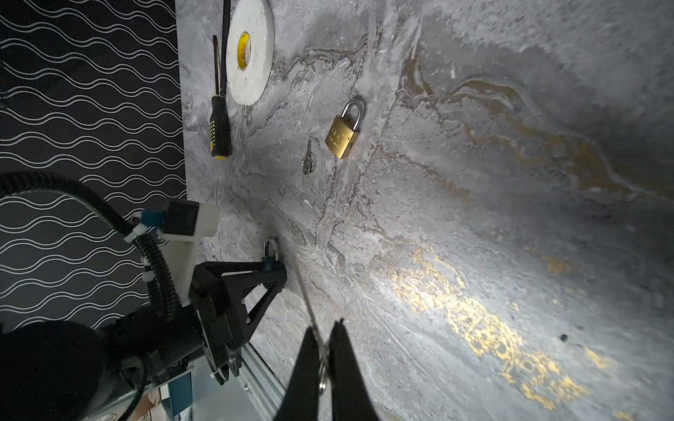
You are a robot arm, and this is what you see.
farther-by the key at (310, 306) vs pixel (572, 124):
15.6 cm
nearest pick (pixel (111, 90), pixel (350, 90)):
pixel (350, 90)
est. distance pixel (515, 274) to the key at (310, 306):
19.2 cm
range to pixel (584, 339):
10.6 cm
pixel (301, 226)-pixel (572, 79) closer to camera:
pixel (572, 79)
measured depth of pixel (515, 274):
12.2 cm
pixel (111, 90) to pixel (572, 124) straight line:
79.2 cm
Euclidean distance pixel (572, 79) to pixel (350, 90):
13.0 cm
